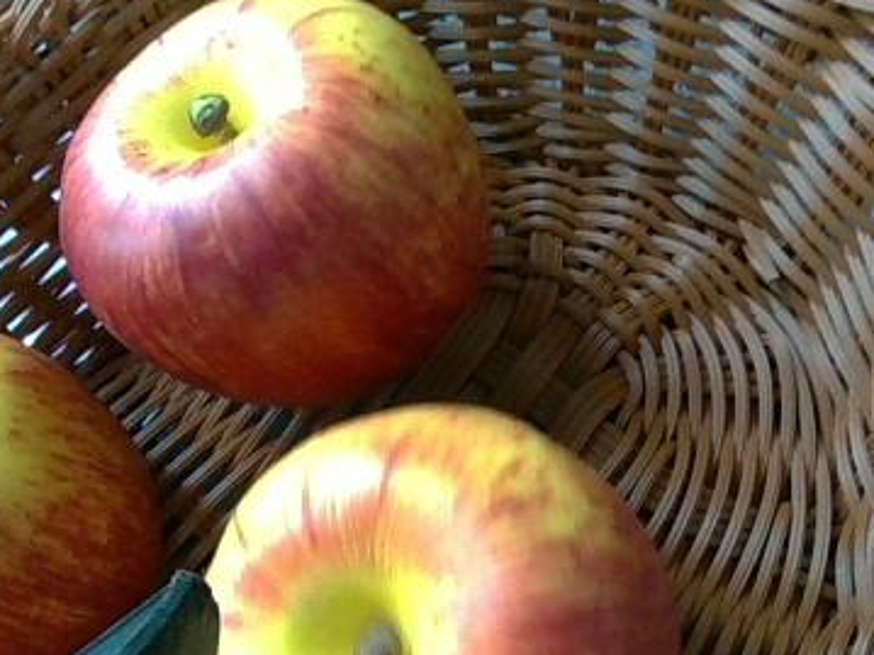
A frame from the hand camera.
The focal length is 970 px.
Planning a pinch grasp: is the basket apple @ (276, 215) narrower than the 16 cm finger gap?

Yep.

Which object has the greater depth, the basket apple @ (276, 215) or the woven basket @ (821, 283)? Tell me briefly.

The woven basket, I'd say.

